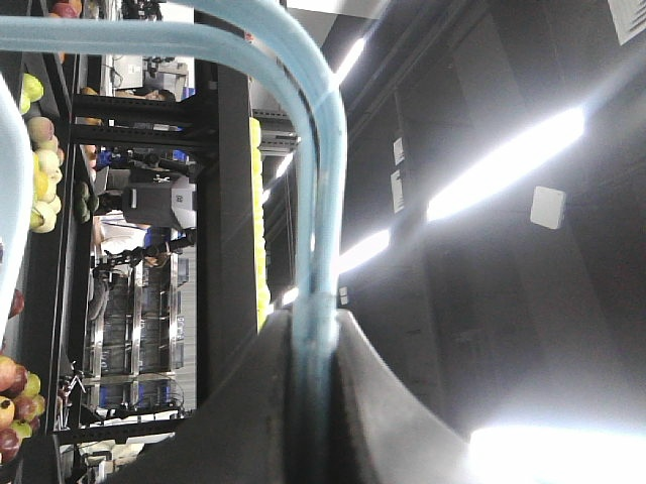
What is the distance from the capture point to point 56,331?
1.600m

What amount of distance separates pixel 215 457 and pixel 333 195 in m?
0.057

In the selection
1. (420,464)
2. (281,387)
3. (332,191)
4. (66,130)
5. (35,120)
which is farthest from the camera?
(66,130)

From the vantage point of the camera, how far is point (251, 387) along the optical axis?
3.26 inches

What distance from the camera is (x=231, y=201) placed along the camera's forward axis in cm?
154.9

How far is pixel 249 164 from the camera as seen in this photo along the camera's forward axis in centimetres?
157.7

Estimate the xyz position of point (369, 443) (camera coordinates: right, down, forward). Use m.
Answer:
(0.008, 0.030, 0.068)

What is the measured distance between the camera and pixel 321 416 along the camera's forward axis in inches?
3.77

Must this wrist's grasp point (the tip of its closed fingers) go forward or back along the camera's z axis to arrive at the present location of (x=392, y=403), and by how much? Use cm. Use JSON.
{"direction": "back", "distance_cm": 4.1}

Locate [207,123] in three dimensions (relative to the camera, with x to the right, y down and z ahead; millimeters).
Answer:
(-396, -369, 1906)

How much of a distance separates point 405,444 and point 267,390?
0.024 m

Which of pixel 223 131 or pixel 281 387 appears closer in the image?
pixel 281 387

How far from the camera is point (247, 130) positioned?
1608 millimetres

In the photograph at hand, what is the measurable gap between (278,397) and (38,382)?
1541 mm

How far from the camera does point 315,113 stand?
4.04 inches

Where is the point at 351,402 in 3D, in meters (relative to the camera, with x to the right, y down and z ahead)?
(0.006, 0.029, 0.079)

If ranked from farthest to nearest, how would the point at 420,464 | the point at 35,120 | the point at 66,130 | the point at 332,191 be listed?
the point at 66,130 → the point at 35,120 → the point at 332,191 → the point at 420,464

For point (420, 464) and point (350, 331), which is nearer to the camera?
point (420, 464)

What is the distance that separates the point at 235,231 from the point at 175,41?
1425 millimetres

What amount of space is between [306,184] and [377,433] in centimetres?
5.3

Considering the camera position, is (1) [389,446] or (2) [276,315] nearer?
(1) [389,446]

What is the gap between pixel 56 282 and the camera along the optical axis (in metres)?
1.597

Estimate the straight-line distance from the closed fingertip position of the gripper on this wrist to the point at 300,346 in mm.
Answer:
23

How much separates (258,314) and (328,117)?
1.384 metres

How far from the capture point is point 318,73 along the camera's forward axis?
105 mm

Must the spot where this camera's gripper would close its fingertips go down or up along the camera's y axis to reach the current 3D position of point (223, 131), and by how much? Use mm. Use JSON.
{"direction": "up", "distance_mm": 315}

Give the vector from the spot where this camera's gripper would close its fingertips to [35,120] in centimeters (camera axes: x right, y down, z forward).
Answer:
(-78.1, -31.3, 130.7)
